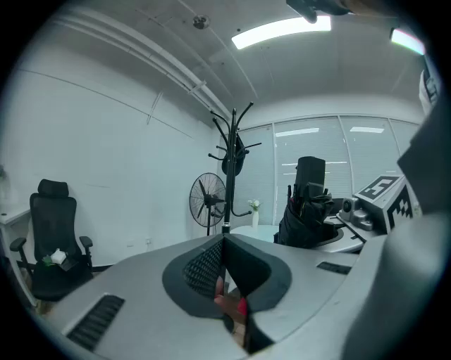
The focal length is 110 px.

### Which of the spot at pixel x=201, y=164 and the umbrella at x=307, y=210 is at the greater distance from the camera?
the spot at pixel x=201, y=164

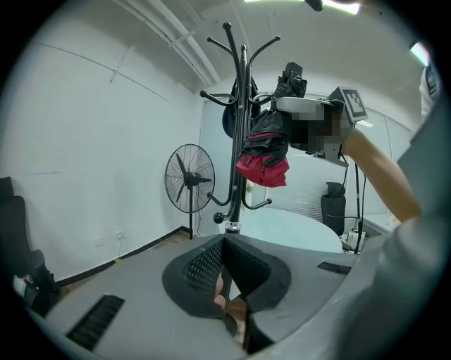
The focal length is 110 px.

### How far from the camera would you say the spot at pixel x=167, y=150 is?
approximately 1.43 metres

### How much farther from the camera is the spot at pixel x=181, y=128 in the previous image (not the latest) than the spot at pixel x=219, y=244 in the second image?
1.67 metres

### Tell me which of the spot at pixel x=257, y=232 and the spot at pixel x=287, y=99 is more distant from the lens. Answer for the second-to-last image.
the spot at pixel x=287, y=99

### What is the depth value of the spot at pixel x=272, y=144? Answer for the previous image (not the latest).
approximately 1.65 metres

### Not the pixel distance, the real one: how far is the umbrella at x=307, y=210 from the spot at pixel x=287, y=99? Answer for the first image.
approximately 2.41 metres

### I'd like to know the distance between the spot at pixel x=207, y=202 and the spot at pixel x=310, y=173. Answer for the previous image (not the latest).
approximately 1.51 metres

